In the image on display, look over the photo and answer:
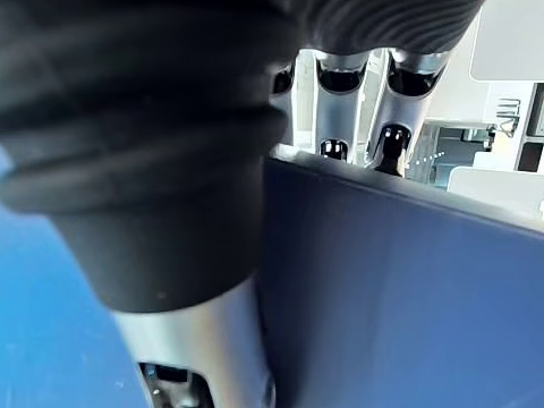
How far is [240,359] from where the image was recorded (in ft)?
0.265

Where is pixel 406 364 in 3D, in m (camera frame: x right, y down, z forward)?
(0.041, 0.049, 0.102)

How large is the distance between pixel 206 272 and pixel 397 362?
0.231ft

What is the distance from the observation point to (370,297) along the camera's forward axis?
102mm

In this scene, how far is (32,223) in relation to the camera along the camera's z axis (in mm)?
109

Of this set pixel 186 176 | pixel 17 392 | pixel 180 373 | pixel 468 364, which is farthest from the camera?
pixel 17 392

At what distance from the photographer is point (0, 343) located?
12.9 centimetres

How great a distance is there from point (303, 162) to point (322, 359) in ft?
0.200

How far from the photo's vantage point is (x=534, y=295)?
95 mm

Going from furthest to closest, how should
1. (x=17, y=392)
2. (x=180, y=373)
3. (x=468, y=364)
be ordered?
(x=17, y=392) → (x=468, y=364) → (x=180, y=373)

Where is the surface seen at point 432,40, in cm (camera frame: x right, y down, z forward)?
(4.7, -4.8, 9.8)

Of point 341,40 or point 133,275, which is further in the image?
point 341,40

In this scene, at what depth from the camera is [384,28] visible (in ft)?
0.293

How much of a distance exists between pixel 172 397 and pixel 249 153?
61mm

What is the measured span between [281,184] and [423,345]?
6.5 centimetres

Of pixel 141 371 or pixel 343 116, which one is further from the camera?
pixel 343 116

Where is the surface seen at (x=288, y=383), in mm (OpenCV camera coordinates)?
(5, 56, 104)

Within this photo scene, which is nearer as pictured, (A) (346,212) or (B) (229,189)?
(B) (229,189)

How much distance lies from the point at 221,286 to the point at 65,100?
0.140 feet

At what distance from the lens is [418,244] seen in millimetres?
99

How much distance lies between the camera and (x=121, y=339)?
0.355 ft

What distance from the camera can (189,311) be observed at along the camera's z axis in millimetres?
71

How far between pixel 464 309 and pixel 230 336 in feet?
0.229
